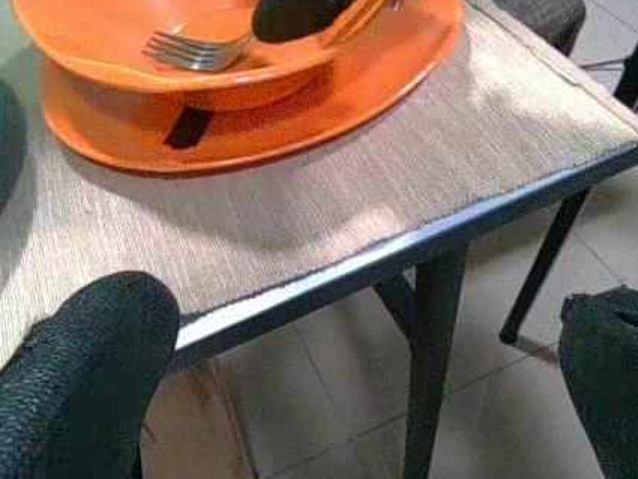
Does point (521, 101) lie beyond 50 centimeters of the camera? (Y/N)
N.
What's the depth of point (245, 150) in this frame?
That's 26.1 centimeters.
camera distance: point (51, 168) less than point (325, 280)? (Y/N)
N.
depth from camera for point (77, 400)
About 6.6 centimeters.
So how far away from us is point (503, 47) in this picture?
The depth is 31.4 centimeters.
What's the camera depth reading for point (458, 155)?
Somewhere near 26.9 centimeters.
